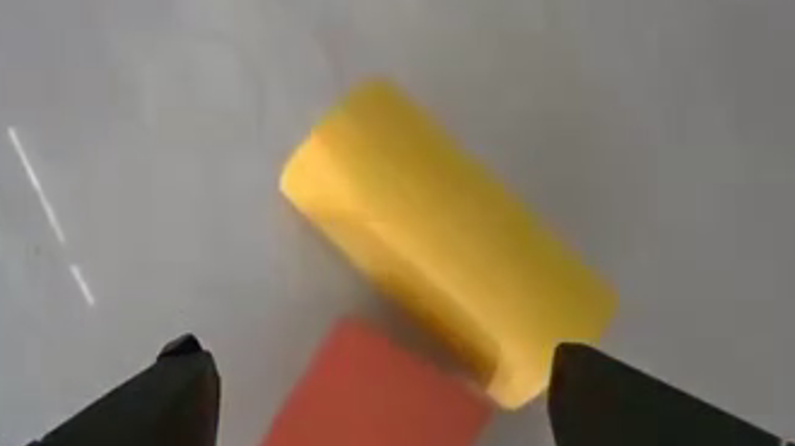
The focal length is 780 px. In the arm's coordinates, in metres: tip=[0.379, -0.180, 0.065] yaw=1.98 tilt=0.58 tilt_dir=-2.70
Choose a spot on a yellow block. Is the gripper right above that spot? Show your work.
Yellow block: pixel (384, 182)
Spot straight below the gripper: (384, 379)
Error right in the picture ≈ 0.000 m
Error up in the picture ≈ 0.030 m
Picture right, in the arm's axes = (cos(yaw), sin(yaw)) = (cos(1.98), sin(1.98)) = (-0.398, 0.917)
Picture up, in the arm's axes = (-sin(yaw), cos(yaw)) = (-0.917, -0.398)
Move = error right × picture right + error up × picture up = 0.000 × (-0.398, 0.917) + 0.030 × (-0.917, -0.398) = (-0.028, -0.012) m
Target = tip + move = (0.379, -0.180) + (-0.028, -0.012) = (0.351, -0.192) m
Distance to move = √((-0.028)² + (-0.012)²) = 0.030 m
Lined up (within 0.02 m)? 0.030 ≥ 0.02, so no
